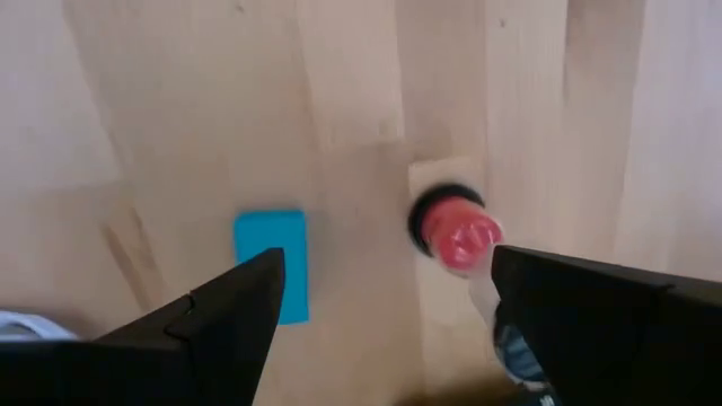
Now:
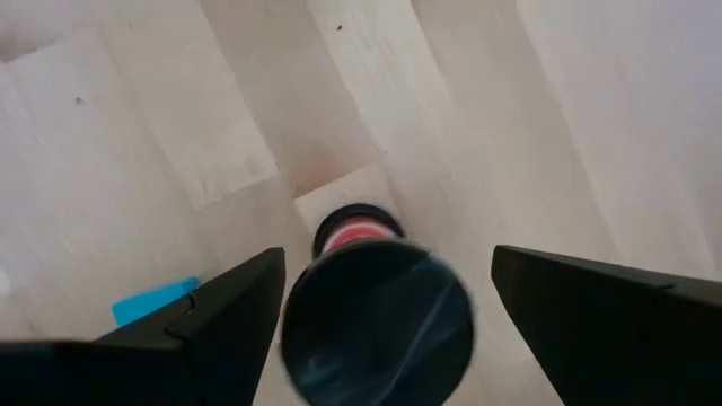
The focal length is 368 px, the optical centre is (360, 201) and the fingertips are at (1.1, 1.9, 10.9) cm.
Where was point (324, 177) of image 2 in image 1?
[438, 151]
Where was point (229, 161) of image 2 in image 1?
[365, 119]
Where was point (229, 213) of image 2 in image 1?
[350, 163]
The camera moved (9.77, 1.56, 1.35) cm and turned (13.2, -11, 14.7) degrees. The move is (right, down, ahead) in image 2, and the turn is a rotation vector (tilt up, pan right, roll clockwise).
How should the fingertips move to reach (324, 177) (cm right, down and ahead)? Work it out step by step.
In image 1: (438, 151)
Lens distortion: small
With the camera's turn undone = (438, 151) rotated by (-13.2, 11, -14.7) degrees = (509, 207)
Shift in x = 509 − 324 = 185 px
Pixels from centre = 509 − 360 = 149 px
Depth = (focal length × move right − pixels from centre × move ahead) ÷ shift = (368 × 9.77 − 149 × 1.35) ÷ 185 = (3595.36 − 201.15) ÷ 185 = 3394.21 ÷ 185 = 18.3 cm
Right of the camera = (x − centre x) × depth ÷ focal length = (324 − 360) × 18.3 ÷ 368 = -1.8 cm
Down from the camera = (y − centre y) × depth ÷ focal length = (177 − 201) × 18.3 ÷ 368 = -1.2 cm
Offset = (right, down, depth) − fingertips = (-1.8, -1.2, 18.3) − (1.1, 1.9, 10.9) = (-2.9, -3.1, 7.4) cm
Is that point where the fingertips would close? no
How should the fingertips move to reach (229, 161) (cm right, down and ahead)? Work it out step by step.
In image 1: (365, 119)
Lens distortion: small
With the camera's turn undone = (365, 119) rotated by (-13.2, 11, -14.7) degrees = (425, 196)
Shift in x = 425 − 229 = 196 px
Pixels from centre = 425 − 360 = 65 px
Depth = (focal length × move right − pixels from centre × move ahead) ÷ shift = (368 × 9.77 − 65 × 1.35) ÷ 196 = (3595.36 − 87.75) ÷ 196 = 3507.61 ÷ 196 = 17.9 cm
Right of the camera = (x − centre x) × depth ÷ focal length = (229 − 360) × 17.9 ÷ 368 = -6.4 cm
Down from the camera = (y − centre y) × depth ÷ focal length = (161 − 201) × 17.9 ÷ 368 = -1.9 cm
Offset = (right, down, depth) − fingertips = (-6.4, -1.9, 17.9) − (1.1, 1.9, 10.9) = (-7.5, -3.8, 7.0) cm
Is that point where the fingertips would close? no
